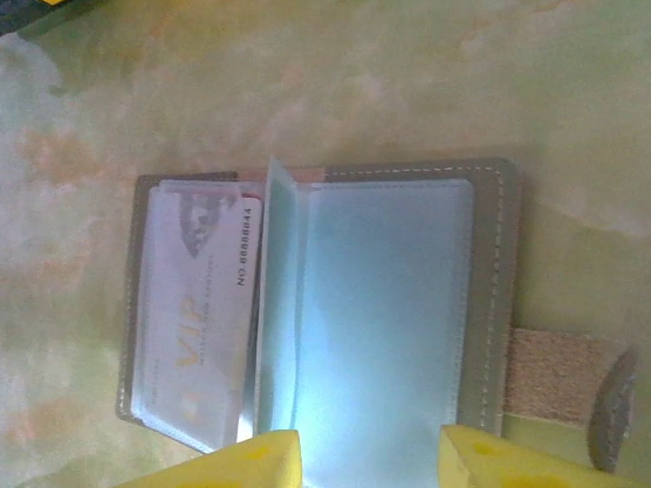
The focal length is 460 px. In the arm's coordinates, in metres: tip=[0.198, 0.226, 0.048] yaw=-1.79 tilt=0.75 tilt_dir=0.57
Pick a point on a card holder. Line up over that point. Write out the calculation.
Card holder: at (367, 259)
Spot straight below the gripper: (430, 419)
Offset right in the image ≈ -0.017 m
Offset up in the image ≈ 0.042 m
Image right, in the arm's axes = (cos(yaw), sin(yaw)) = (cos(-1.79), sin(-1.79)) = (-0.217, -0.976)
Image up, in the arm's axes = (-sin(yaw), cos(yaw)) = (0.976, -0.217)
Move = offset right * image right + offset up * image up = -0.017 * (-0.217, -0.976) + 0.042 * (0.976, -0.217) = (0.045, 0.007) m
New position = tip + move = (0.198, 0.226) + (0.045, 0.007) = (0.243, 0.233) m
Distance to move = sqrt(0.045^2 + 0.007^2) = 0.046 m
Lined up before moving (within 0.02 m)? 0.046 >= 0.02, so no
